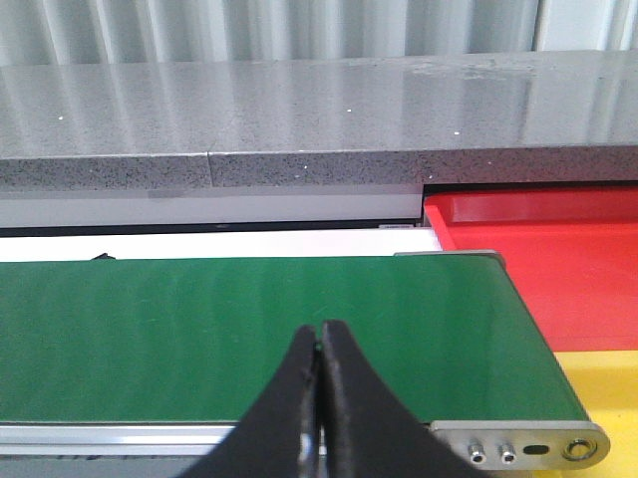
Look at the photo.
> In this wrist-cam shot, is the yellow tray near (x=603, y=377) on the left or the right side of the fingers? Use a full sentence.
For alignment with the yellow tray near (x=603, y=377), the direction of travel is right.
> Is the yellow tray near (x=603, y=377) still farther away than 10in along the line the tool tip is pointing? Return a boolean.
False
